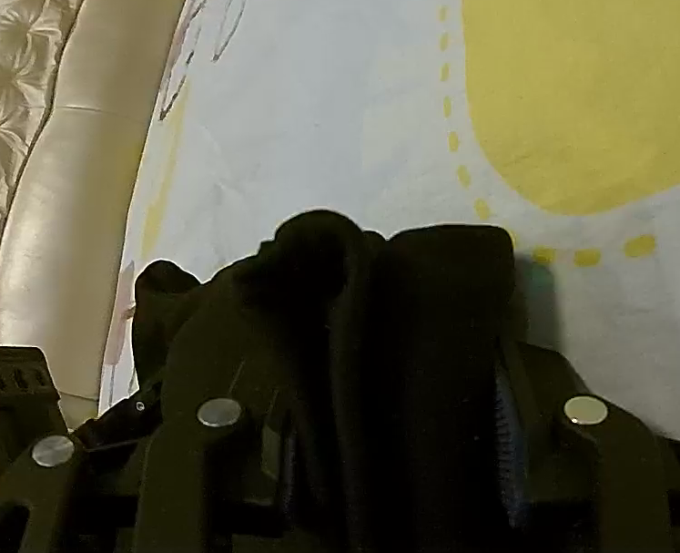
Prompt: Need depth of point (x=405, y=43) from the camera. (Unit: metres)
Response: Approximately 0.177 metres.

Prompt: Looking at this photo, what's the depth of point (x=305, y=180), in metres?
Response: Approximately 0.238 metres.

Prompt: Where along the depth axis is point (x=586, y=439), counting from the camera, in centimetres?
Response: Approximately 7.1 centimetres.

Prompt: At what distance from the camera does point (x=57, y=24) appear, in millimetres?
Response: Approximately 1177 millimetres.

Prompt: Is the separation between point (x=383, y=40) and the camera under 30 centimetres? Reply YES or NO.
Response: YES.

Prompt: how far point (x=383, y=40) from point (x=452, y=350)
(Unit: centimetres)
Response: Approximately 13.8 centimetres.

